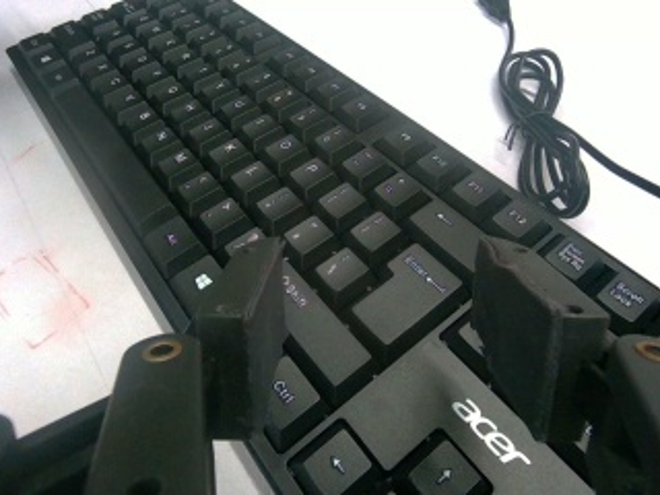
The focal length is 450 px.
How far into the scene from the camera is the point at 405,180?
169mm

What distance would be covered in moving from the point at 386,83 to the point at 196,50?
104 mm

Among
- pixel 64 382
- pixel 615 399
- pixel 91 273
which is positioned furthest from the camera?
pixel 91 273

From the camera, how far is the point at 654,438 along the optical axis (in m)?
0.053

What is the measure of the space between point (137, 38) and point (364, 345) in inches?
8.84

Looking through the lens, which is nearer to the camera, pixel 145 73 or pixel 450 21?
pixel 145 73

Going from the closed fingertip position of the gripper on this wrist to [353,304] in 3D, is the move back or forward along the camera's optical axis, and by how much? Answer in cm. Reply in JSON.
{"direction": "forward", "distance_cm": 3.2}

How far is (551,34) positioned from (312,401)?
267 mm

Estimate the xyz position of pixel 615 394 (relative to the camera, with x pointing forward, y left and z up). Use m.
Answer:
(0.064, -0.042, -0.021)

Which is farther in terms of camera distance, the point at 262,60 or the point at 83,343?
the point at 262,60

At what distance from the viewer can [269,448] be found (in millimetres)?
121

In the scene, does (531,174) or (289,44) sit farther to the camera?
(289,44)

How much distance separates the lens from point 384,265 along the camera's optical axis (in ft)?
0.490

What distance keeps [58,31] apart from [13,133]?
7.0 cm

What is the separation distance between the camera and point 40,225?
0.196m

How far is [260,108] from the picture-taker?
210mm

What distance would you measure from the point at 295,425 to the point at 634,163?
0.618ft

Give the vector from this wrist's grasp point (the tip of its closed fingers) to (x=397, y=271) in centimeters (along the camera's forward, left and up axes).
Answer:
(3.3, -1.1, 0.1)

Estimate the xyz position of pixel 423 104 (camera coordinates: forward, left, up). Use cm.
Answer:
(23.3, -4.9, 7.5)

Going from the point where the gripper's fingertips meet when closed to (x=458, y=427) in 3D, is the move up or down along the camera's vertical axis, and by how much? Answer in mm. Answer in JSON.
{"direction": "down", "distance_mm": 40}

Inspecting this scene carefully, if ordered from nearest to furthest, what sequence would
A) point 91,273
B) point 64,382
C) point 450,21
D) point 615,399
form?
point 615,399 → point 64,382 → point 91,273 → point 450,21

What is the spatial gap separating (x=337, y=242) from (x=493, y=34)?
0.199 metres

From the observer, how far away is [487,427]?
119 mm

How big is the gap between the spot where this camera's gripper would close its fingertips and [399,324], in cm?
2.9

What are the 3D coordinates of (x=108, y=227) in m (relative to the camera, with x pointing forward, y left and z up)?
(0.192, 0.094, 0.008)

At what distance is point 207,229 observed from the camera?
6.47 inches

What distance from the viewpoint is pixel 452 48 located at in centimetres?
26.4
